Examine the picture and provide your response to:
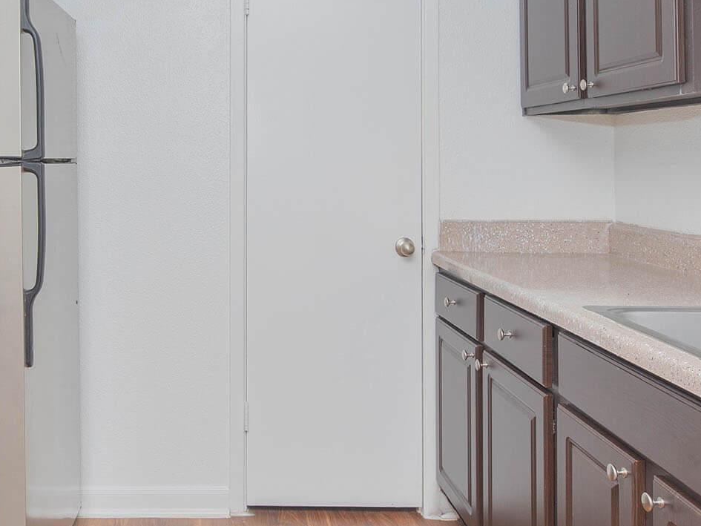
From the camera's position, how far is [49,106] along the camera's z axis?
2.15 meters

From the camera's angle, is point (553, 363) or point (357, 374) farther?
point (357, 374)

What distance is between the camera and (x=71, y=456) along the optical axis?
2.57m

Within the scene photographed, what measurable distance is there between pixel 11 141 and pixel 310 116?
1203 mm

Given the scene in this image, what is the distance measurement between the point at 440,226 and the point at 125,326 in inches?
46.2

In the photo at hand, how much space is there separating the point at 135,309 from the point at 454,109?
4.40 feet

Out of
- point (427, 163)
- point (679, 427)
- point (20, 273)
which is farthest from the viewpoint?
point (427, 163)

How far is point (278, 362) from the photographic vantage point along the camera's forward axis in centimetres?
293

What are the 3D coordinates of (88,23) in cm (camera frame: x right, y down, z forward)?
(-93, -85, 267)

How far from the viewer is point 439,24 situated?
2858 millimetres

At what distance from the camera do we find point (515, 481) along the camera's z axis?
7.39 ft

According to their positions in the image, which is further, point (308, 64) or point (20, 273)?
point (308, 64)

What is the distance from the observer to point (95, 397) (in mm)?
2843

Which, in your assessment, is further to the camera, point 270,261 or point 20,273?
point 270,261

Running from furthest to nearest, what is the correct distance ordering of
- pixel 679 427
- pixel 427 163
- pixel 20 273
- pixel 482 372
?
pixel 427 163, pixel 482 372, pixel 20 273, pixel 679 427

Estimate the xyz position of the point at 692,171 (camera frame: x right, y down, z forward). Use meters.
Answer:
(0.99, -0.29, 2.56)

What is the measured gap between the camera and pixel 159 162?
109 inches

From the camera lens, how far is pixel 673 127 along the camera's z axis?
265 centimetres

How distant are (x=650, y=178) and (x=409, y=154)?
770mm

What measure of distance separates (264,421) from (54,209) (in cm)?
115

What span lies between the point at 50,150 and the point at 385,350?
139 cm

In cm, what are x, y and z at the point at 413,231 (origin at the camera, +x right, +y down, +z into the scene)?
(21, -13, 295)

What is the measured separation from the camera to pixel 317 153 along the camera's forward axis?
2853mm
